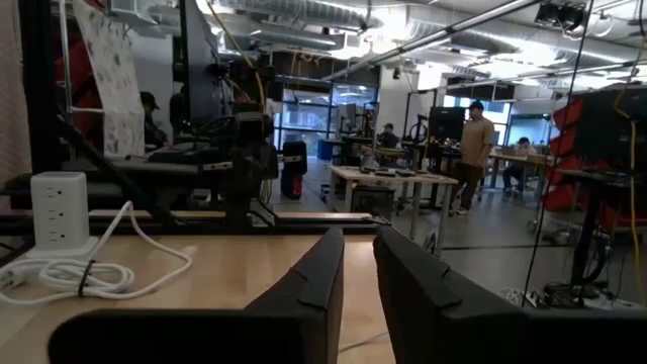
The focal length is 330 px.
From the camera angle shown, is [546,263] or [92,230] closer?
[92,230]

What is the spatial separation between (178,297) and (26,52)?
1.682 ft

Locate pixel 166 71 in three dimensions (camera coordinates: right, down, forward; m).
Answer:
(-2.197, -1.520, 4.398)

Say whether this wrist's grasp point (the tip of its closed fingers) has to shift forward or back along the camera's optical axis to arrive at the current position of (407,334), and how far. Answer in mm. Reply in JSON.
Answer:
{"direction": "back", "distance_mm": 36}

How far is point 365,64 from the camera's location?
537.9 cm

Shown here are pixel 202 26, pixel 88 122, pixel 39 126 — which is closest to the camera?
pixel 39 126

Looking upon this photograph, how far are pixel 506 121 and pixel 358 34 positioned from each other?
9.393 feet

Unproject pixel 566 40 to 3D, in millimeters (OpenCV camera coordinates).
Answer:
(3559, -2112, 4780)

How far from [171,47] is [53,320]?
16.012ft

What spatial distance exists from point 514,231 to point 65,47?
4.554 m

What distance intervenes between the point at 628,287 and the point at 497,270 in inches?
34.31

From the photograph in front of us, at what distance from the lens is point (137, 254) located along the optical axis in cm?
58.3

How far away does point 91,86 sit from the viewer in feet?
6.680

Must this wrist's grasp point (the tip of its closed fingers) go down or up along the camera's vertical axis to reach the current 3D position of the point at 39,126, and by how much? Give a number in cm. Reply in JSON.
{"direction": "up", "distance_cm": 12.2}

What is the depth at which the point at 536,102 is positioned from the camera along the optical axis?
5270 mm

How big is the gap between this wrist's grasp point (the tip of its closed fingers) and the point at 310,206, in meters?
3.541

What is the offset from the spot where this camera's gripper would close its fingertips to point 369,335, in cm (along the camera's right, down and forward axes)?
(4.3, 17.7, 30.7)

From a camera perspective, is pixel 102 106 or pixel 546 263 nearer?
pixel 102 106

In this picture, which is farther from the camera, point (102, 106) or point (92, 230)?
point (102, 106)

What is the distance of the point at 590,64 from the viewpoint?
4.863 meters

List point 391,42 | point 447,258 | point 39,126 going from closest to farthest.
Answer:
point 39,126 → point 447,258 → point 391,42

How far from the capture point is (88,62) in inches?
78.45

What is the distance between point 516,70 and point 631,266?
3.774 meters

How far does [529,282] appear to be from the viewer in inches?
101.76

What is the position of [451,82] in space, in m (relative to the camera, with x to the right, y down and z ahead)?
(2.101, -1.703, 5.494)

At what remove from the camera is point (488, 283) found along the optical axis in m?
2.531

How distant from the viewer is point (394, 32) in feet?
15.328
